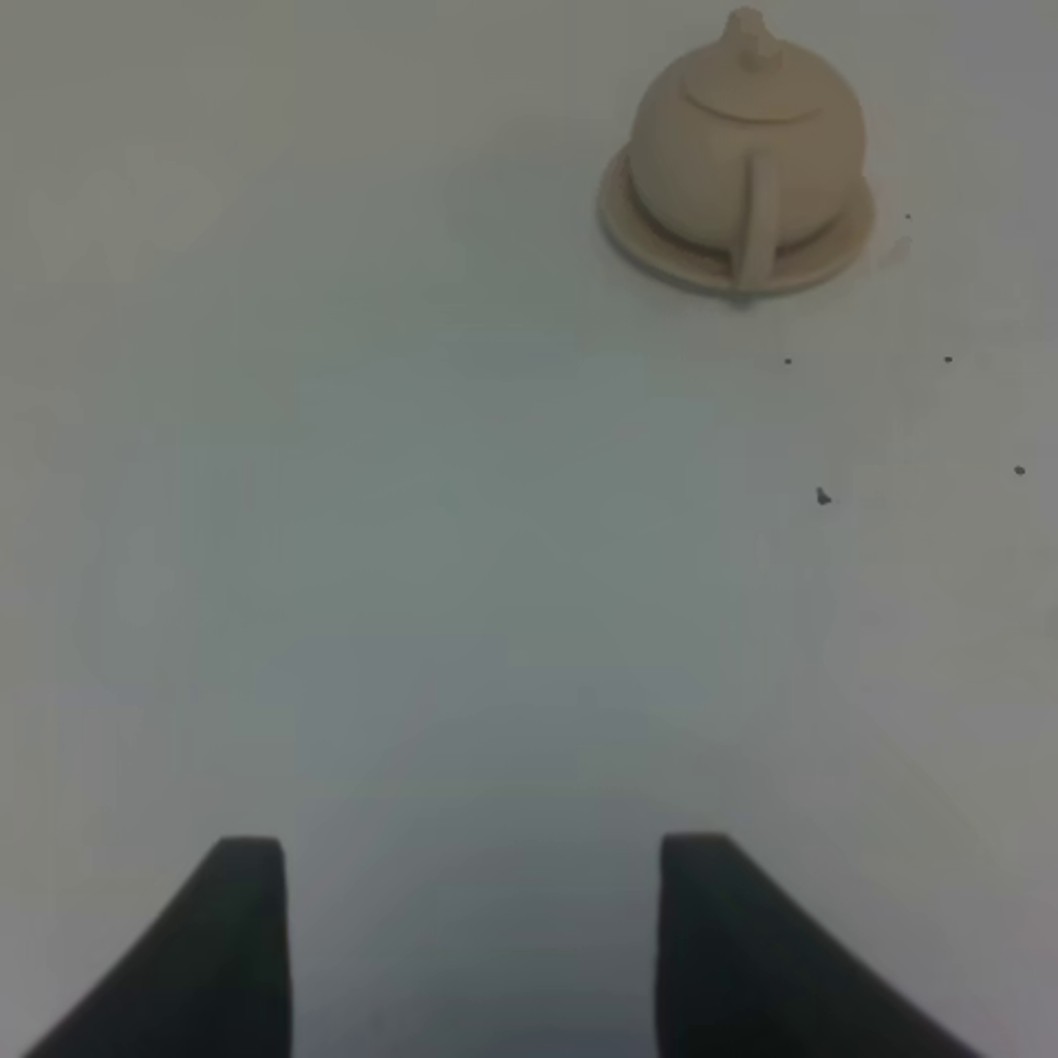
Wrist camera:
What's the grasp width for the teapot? 10.2cm
